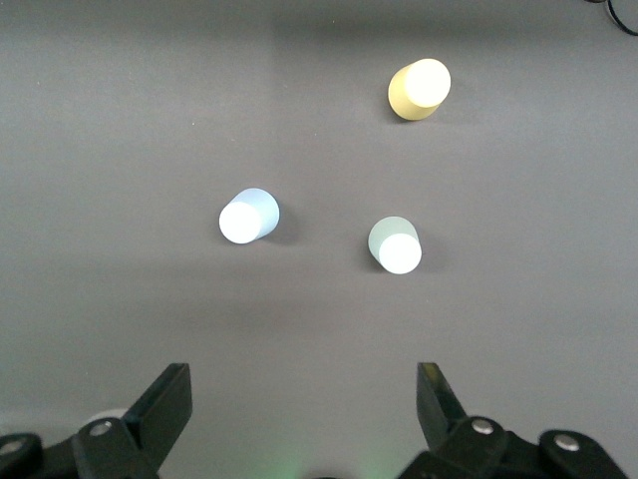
the point at (139, 280) distance to camera - 0.632 meters.
nearer item, the point at (539, 73) vs the point at (129, 258) - The point at (539, 73).
viewer distance to the point at (460, 84) - 0.547 meters.
